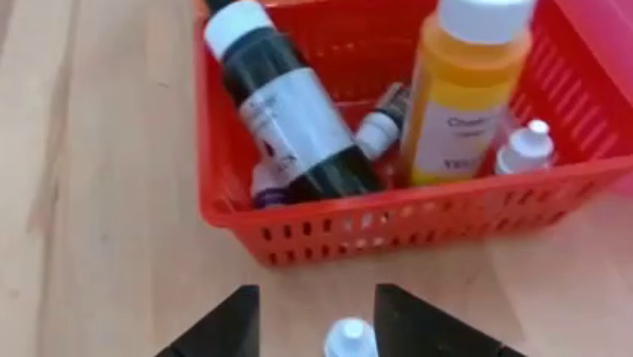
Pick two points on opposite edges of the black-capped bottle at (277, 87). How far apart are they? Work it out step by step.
Physical size ≈ 3.2 cm
Opposite edges: (239, 111), (309, 69)
Apparent size = √((309 − 239)² + (111 − 69)²) = 82 px
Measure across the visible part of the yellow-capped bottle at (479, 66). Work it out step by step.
Physical size ≈ 3.1 cm
Opposite edges: (420, 54), (519, 74)
Apparent size = √((519 − 420)² + (74 − 54)²) = 101 px
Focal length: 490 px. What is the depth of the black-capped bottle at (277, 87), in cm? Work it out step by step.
Depth = focal length × physical size / apparent size = 490 × 3.2 / 82 = 19.1 cm
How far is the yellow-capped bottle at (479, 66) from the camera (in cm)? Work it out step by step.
Depth = focal length × physical size / apparent size = 490 × 3.1 / 101 = 15.0 cm
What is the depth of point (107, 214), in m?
0.235
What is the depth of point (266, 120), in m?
0.187
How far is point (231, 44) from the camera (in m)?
0.194
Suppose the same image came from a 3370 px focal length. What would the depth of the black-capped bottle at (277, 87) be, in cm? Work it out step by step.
Depth = focal length × physical size / apparent size = 3370 × 3.2 / 82 = 131.5 cm
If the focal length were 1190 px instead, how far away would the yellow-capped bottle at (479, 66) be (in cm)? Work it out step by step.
Depth = focal length × physical size / apparent size = 1190 × 3.1 / 101 = 36.5 cm
